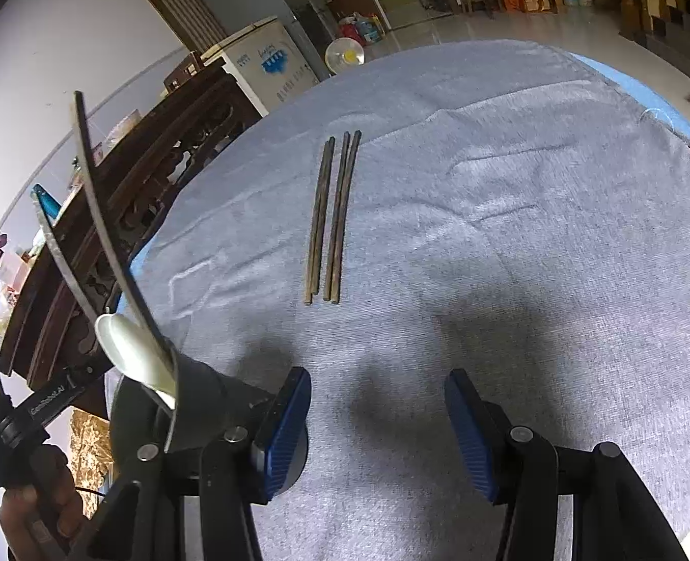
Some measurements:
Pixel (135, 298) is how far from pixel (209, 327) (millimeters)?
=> The distance is about 193 millimeters.
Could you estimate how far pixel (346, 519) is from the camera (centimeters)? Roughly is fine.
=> It's about 14 centimeters away.
